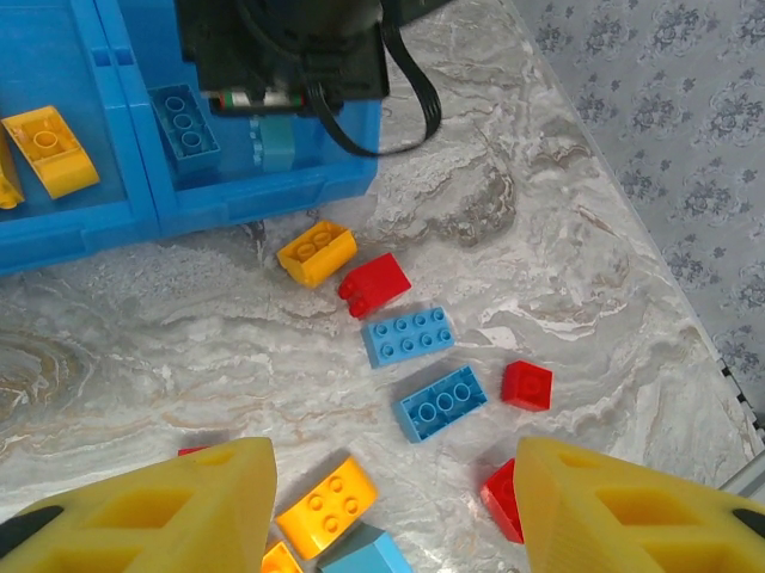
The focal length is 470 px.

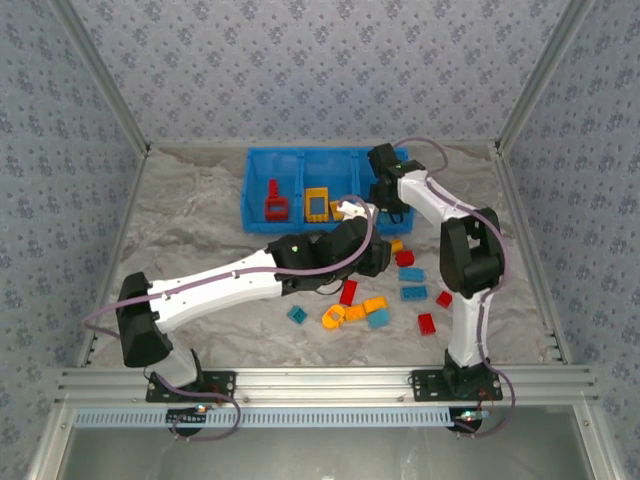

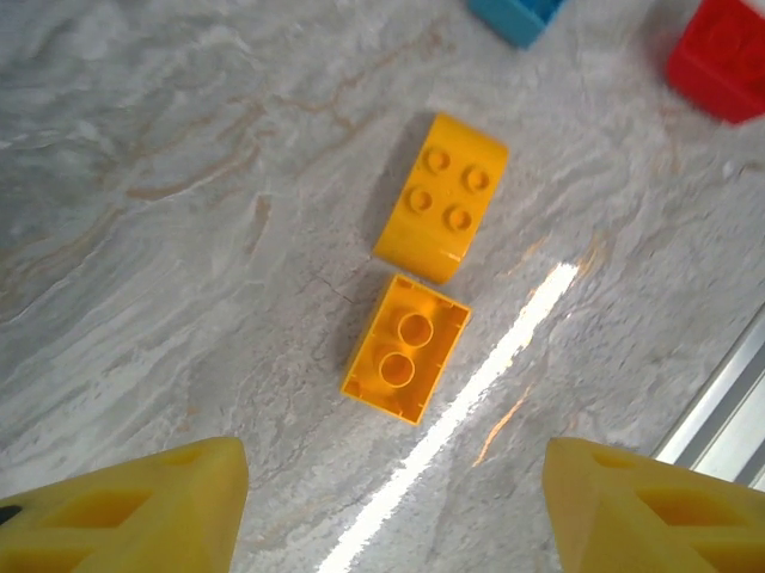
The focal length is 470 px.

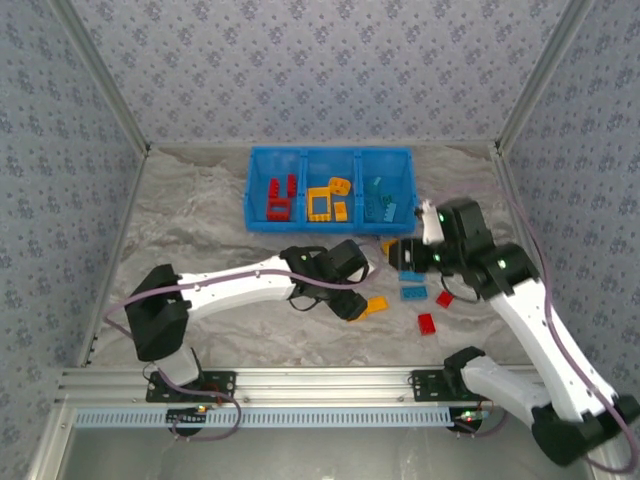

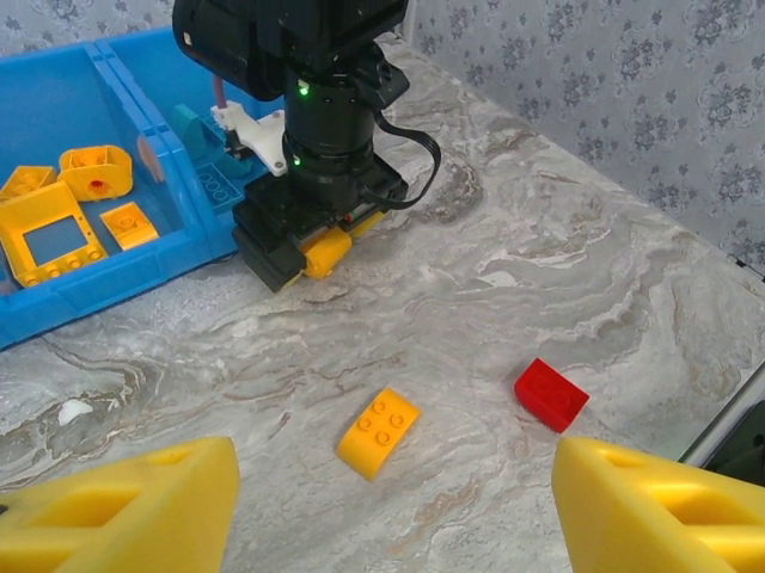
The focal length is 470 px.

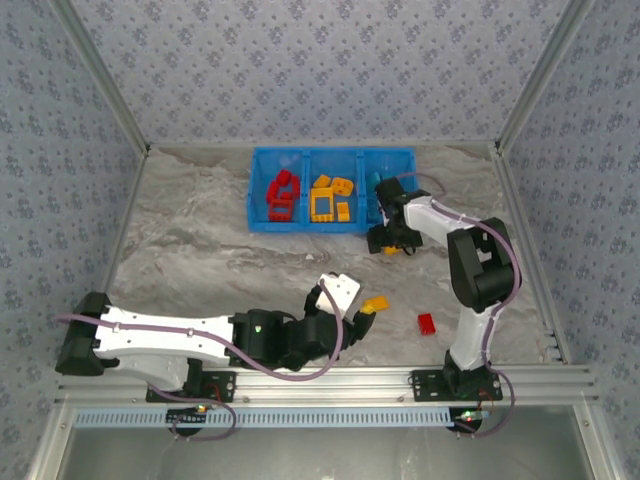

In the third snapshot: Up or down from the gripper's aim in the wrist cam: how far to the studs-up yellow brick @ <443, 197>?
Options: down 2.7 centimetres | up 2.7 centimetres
up 2.7 centimetres
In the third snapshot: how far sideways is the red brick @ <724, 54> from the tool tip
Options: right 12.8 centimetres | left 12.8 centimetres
right 12.8 centimetres
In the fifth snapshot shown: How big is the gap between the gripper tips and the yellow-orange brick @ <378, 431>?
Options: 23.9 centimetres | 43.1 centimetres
23.9 centimetres
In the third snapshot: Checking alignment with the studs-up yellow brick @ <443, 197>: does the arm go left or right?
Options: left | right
right
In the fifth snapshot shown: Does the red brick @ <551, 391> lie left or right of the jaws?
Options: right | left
right
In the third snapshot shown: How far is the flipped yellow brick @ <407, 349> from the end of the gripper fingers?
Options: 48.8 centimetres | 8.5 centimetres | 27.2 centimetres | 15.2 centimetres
8.5 centimetres
